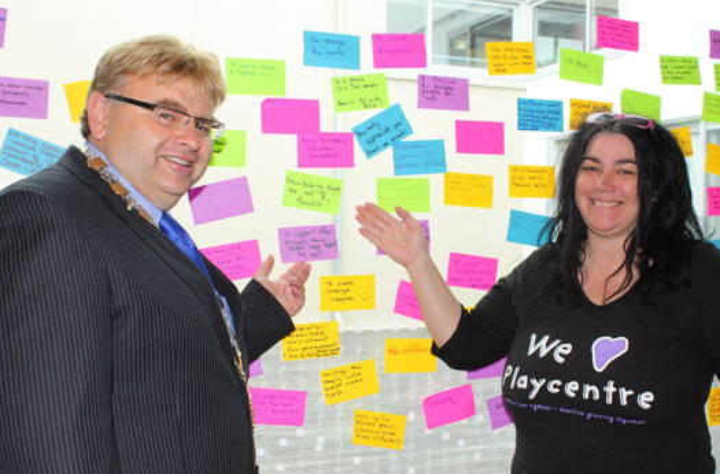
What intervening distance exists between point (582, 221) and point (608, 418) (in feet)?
1.69

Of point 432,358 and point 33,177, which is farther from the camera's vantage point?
point 432,358

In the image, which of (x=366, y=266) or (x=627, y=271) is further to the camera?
(x=366, y=266)

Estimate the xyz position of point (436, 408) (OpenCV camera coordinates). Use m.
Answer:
(0.24, 0.53, 1.78)

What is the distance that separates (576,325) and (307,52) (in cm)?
100

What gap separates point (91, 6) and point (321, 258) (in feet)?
2.89

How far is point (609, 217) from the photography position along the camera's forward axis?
1.36 metres

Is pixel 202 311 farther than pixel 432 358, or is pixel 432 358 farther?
pixel 432 358

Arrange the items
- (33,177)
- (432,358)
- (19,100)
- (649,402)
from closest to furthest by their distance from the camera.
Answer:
(33,177) → (649,402) → (19,100) → (432,358)

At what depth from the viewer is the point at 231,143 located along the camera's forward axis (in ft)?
5.24

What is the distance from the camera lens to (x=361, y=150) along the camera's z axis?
1683mm

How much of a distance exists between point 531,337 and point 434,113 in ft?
2.42

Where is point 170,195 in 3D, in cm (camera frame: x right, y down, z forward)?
(-35, -8, 111)

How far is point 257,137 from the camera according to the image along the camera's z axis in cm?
162

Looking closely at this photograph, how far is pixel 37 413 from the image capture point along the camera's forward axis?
781 mm

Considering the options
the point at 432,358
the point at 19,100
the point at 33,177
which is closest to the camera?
the point at 33,177

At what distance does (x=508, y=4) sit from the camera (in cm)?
183

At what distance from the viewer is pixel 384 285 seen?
172 centimetres

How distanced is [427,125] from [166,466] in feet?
3.90

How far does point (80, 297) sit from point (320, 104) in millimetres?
985

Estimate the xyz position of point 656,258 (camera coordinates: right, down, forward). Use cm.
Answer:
(69, 5, 134)

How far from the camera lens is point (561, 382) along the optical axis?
1.27m

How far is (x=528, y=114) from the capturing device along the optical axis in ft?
5.98
